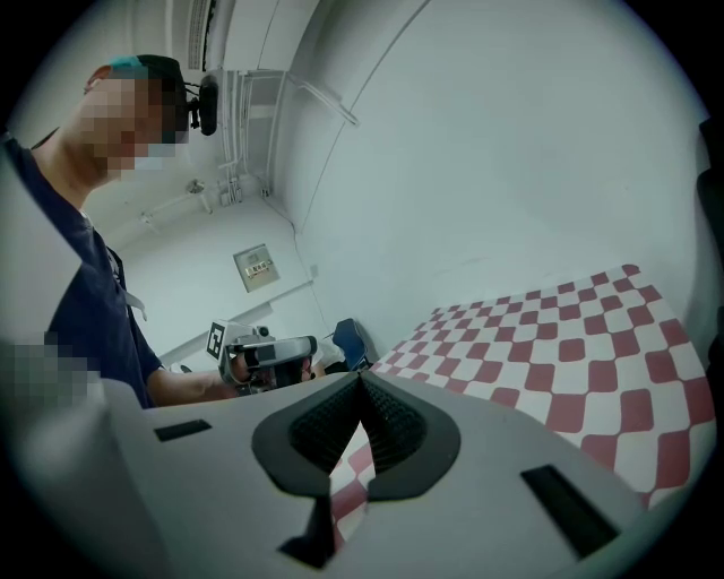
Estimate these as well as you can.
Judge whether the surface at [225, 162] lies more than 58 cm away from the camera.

Yes.

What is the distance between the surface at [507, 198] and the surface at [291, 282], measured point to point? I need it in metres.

About 2.290 m.

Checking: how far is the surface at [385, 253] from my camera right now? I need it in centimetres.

Roughly 116.0 cm.

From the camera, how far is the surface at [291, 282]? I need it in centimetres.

Maybe 219.5 cm.

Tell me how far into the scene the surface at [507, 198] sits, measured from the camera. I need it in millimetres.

Around 497 mm.

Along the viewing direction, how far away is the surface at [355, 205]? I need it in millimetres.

Roughly 1172 mm from the viewpoint.

